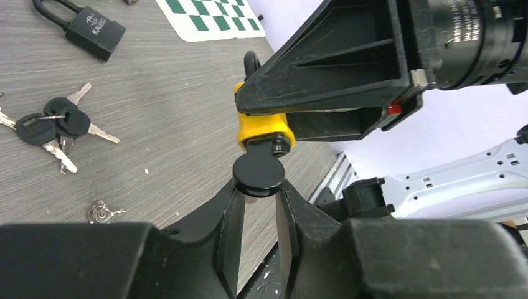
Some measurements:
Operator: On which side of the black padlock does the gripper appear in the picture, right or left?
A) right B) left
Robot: A
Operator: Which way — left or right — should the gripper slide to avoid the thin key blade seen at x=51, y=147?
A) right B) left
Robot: A
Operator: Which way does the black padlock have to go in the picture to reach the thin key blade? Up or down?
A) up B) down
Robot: B
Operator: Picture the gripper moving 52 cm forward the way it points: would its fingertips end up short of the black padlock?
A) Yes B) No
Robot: B
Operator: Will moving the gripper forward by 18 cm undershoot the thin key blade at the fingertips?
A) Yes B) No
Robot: B
